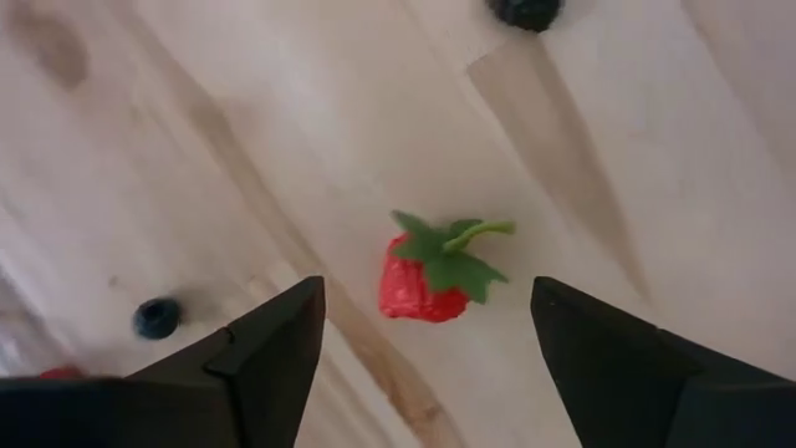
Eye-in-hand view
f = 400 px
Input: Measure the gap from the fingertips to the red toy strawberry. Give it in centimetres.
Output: 1.7 cm
